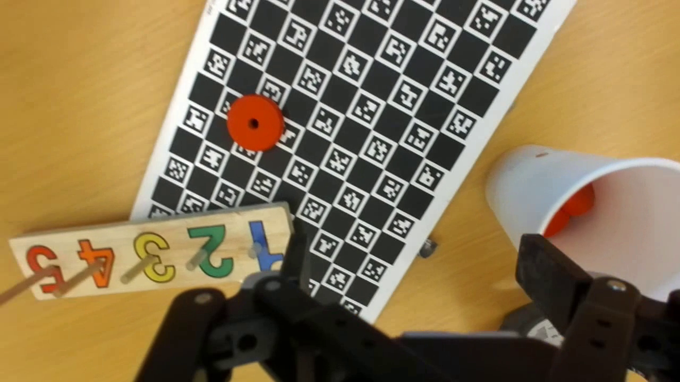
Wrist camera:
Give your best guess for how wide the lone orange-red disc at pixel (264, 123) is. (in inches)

Around 1.5 inches across.

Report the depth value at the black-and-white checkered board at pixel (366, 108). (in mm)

256 millimetres.

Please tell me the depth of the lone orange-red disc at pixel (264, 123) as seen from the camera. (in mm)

254 millimetres, roughly.

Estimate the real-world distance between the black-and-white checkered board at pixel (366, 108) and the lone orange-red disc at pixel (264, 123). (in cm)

About 6.7 centimetres.

